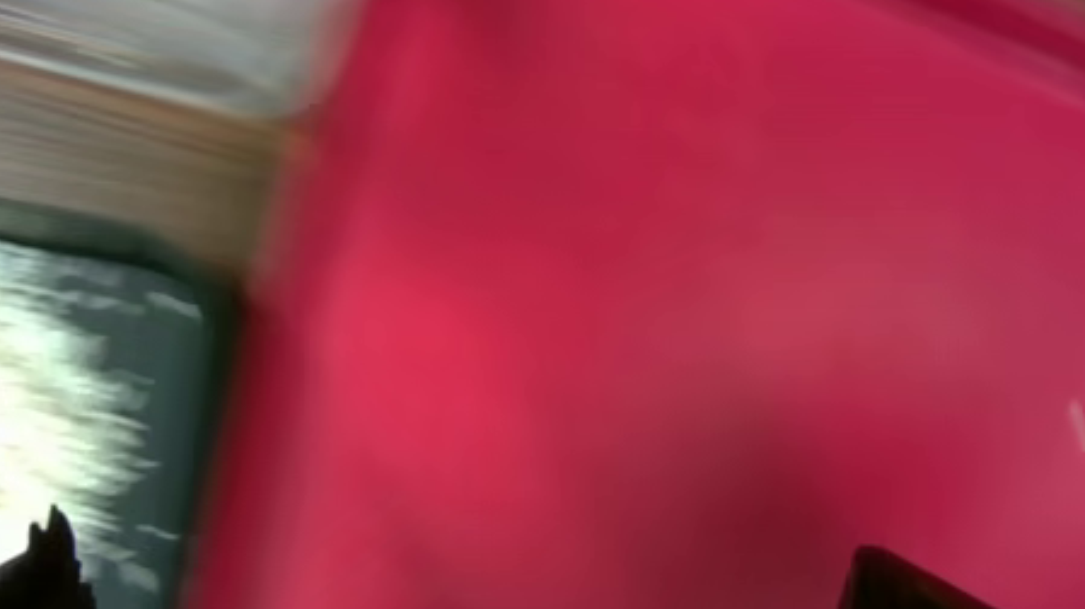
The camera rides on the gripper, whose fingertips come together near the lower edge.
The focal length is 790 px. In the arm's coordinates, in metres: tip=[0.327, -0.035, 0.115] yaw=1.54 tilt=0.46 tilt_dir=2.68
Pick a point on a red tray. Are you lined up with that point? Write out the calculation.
Red tray: pixel (750, 281)
Spot straight below the gripper: (369, 412)
Error right in the picture ≈ 0.117 m
Error up in the picture ≈ 0.038 m
Picture right, in the arm's axes = (cos(yaw), sin(yaw)) = (cos(1.54), sin(1.54)) = (0.031, 1.000)
Picture up, in the arm's axes = (-sin(yaw), cos(yaw)) = (-1.000, 0.031)
Move = error right · picture right + error up · picture up = 0.117 · (0.031, 1.000) + 0.038 · (-1.000, 0.031) = (-0.034, 0.118) m
New position = tip + move = (0.327, -0.035) + (-0.034, 0.118) = (0.293, 0.083) m
Length of the move = √((-0.034)² + 0.118²) = 0.123 m
Lined up (within 0.02 m)? 0.123 ≥ 0.02, so no
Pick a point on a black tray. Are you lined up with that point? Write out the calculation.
Black tray: pixel (170, 339)
Spot straight below the gripper: (369, 412)
Error right in the picture ≈ -0.053 m
Error up in the picture ≈ 0.020 m
Picture right, in the arm's axes = (cos(yaw), sin(yaw)) = (cos(1.54), sin(1.54)) = (0.031, 1.000)
Picture up, in the arm's axes = (-sin(yaw), cos(yaw)) = (-1.000, 0.031)
Move = error right · picture right + error up · picture up = -0.053 · (0.031, 1.000) + 0.020 · (-1.000, 0.031) = (-0.022, -0.052) m
New position = tip + move = (0.327, -0.035) + (-0.022, -0.052) = (0.305, -0.087) m
Length of the move = √((-0.022)² + (-0.052)²) = 0.056 m
Lined up (within 0.02 m)? 0.056 ≥ 0.02, so no
